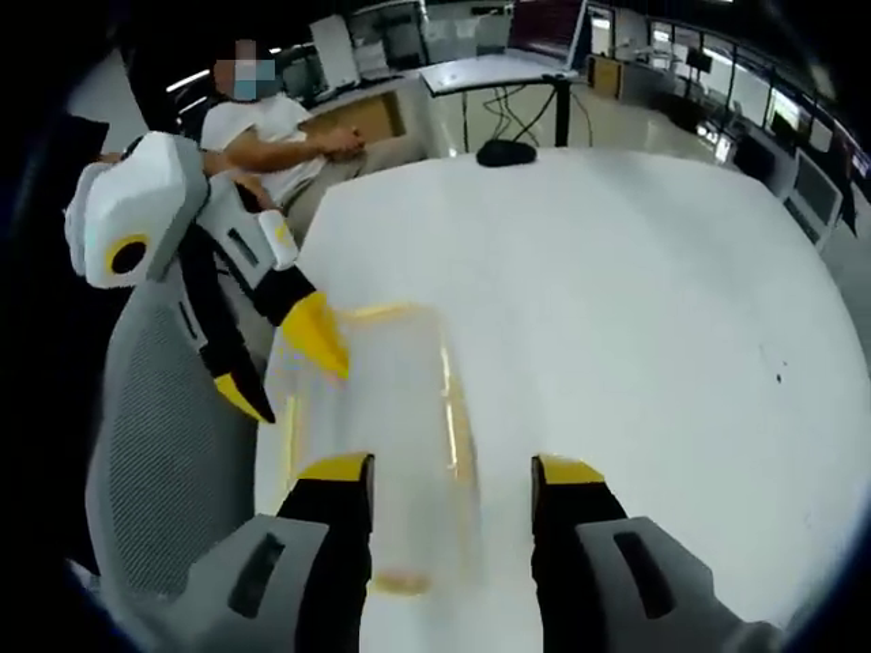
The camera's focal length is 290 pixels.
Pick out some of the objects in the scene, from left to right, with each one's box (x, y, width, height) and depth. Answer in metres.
- clear plastic tray: [275, 305, 204, 291]; 0.231 m
- white desk: [310, 71, 109, 46]; 1.209 m
- black computer mouse: [476, 139, 62, 28]; 0.390 m

